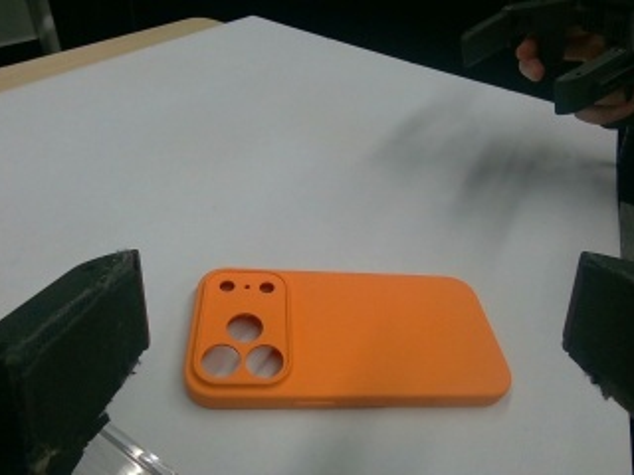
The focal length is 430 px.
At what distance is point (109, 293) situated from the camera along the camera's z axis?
0.237 ft

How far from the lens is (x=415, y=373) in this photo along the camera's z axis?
19.8 cm

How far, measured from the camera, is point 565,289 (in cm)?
26.9

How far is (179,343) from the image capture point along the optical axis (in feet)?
0.671

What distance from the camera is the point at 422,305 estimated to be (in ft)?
0.755

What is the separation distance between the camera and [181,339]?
206 mm

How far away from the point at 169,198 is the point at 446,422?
0.211 m

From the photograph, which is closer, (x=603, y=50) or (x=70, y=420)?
(x=70, y=420)

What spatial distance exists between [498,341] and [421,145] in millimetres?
211

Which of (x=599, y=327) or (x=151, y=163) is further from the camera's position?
(x=151, y=163)

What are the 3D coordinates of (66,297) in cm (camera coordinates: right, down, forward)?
(-3.9, 1.0, 6.7)

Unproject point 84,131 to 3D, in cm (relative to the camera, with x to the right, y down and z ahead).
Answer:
(-18.2, -8.3, 33.2)

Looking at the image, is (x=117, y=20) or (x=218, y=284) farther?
(x=117, y=20)

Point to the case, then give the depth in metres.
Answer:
[343, 335], 0.208 metres

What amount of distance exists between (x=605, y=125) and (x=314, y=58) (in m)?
0.324

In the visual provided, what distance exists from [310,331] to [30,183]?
213 mm

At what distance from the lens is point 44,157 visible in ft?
0.985

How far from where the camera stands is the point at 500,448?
7.35 inches
